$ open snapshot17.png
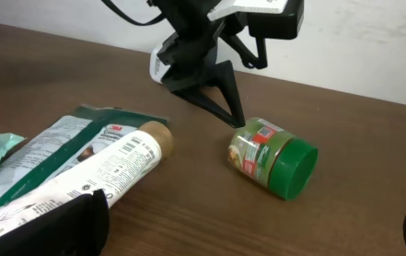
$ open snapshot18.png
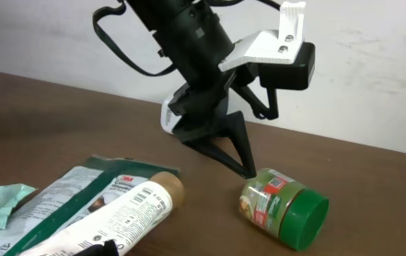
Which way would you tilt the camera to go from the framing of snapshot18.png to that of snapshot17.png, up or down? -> down
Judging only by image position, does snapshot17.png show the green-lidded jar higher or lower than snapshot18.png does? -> higher
